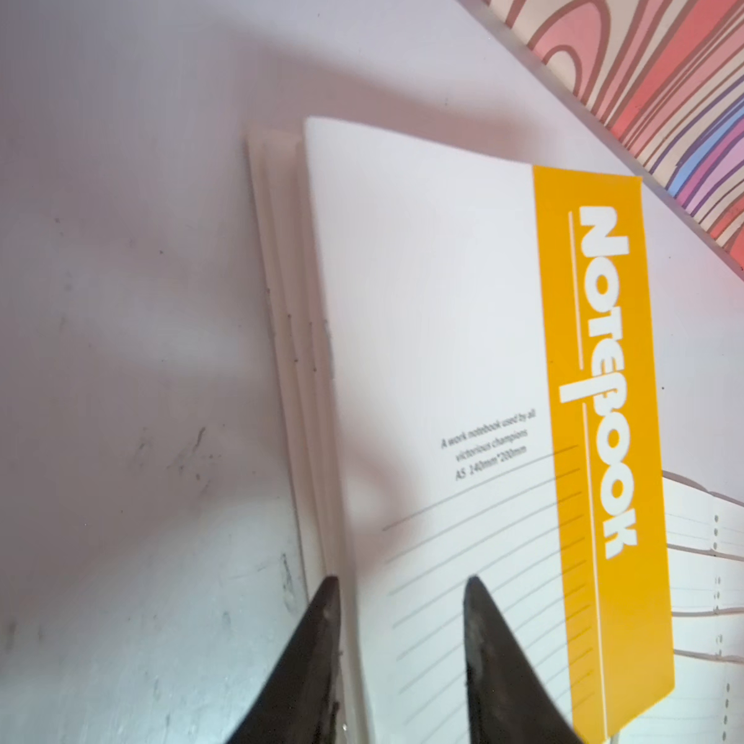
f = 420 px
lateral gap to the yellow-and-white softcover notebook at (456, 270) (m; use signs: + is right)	+0.017
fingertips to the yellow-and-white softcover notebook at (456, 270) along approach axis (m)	0.061
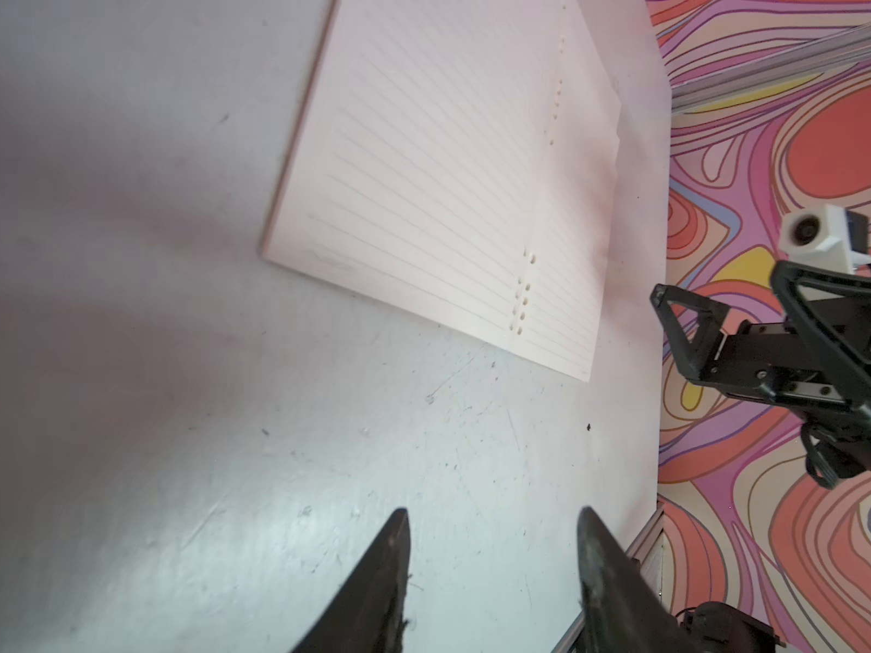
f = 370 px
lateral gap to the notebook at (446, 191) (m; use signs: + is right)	-0.022
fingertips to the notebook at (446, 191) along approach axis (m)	0.131
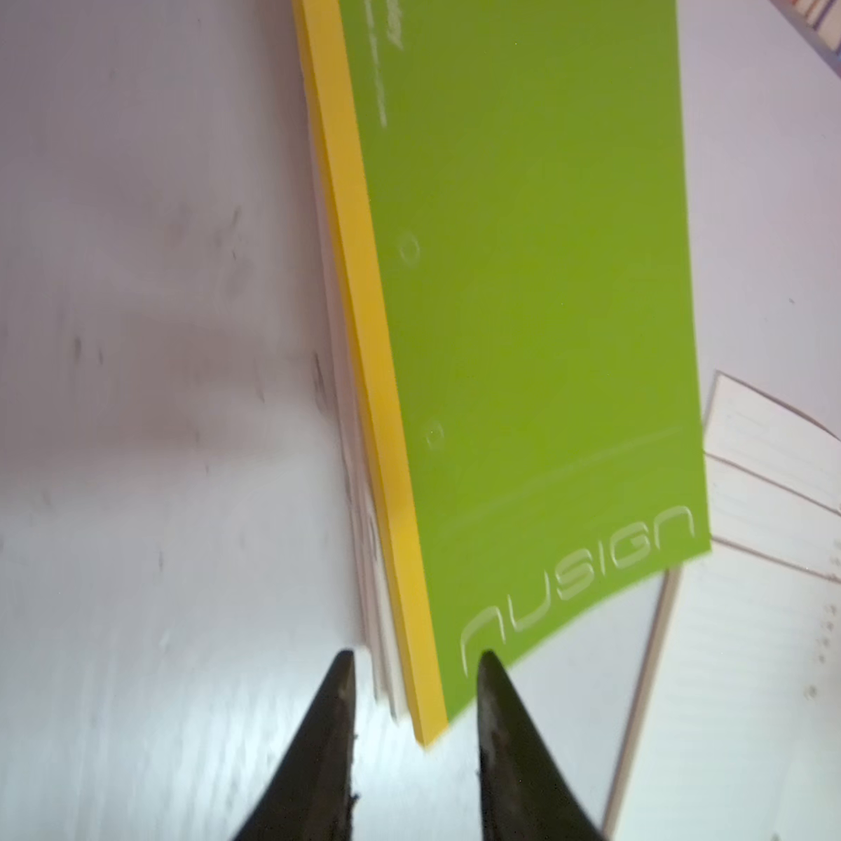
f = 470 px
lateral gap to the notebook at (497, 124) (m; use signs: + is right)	+0.024
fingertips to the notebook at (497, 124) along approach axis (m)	0.097
